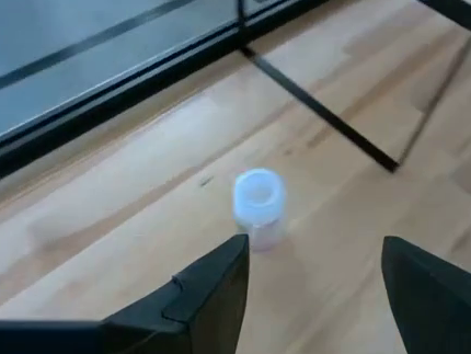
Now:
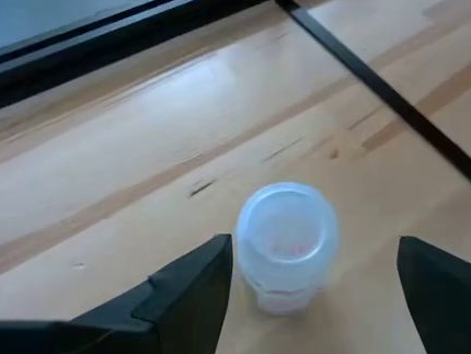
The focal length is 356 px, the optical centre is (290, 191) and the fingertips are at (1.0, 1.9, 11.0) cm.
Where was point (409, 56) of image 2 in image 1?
[334, 81]
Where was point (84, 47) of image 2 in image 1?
[128, 92]
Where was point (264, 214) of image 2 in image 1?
[244, 187]
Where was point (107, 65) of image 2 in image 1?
[135, 105]
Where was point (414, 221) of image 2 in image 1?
[340, 188]
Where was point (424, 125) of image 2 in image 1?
[345, 127]
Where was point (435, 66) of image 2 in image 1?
[351, 87]
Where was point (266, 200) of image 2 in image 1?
[245, 179]
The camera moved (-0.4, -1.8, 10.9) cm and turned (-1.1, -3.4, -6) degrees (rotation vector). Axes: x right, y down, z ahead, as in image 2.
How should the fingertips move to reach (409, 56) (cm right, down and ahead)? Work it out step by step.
In image 1: (334, 81)
Lens distortion: small
Without the rotation = (334, 81) rotated by (1.1, 3.4, 6) degrees = (368, 79)
Shift in x = 368 - 409 = -41 px
Pixels from centre = 368 - 290 = 78 px
Depth = (focal length * move right - pixels from centre * move ahead) / shift = (356 * (-0.4) - 78 * 10.9) / (-41) = (-142.4 - 850.2) / (-41) = -992.6 / (-41) = 24.2 cm
Right of the camera = (x - centre x) * depth / focal length = (409 - 290) * 24.2 / 356 = 8.1 cm
Down from the camera = (y - centre y) * depth / focal length = (56 - 191) * 24.2 / 356 = -9.2 cm
Offset = (right, down, depth) - fingertips = (8.1, -9.2, 24.2) - (1.0, 1.9, 11.0) = (7.1, -11.1, 13.2) cm
Between the fingers? no
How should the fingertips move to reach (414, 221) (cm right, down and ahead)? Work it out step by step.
In image 1: (340, 188)
Lens distortion: small
Without the rotation = (340, 188) rotated by (1.1, 3.4, 6) degrees = (362, 188)
Shift in x = 362 - 414 = -52 px
Pixels from centre = 362 - 290 = 72 px
Depth = (focal length * move right - pixels from centre * move ahead) / shift = (356 * (-0.4) - 72 * 10.9) / (-52) = (-142.4 - 784.8) / (-52) = -927.2 / (-52) = 17.8 cm
Right of the camera = (x - centre x) * depth / focal length = (414 - 290) * 17.8 / 356 = 6.2 cm
Down from the camera = (y - centre y) * depth / focal length = (221 - 191) * 17.8 / 356 = 1.5 cm
Offset = (right, down, depth) - fingertips = (6.2, 1.5, 17.8) - (1.0, 1.9, 11.0) = (5.2, -0.4, 6.8) cm
Between the fingers? no
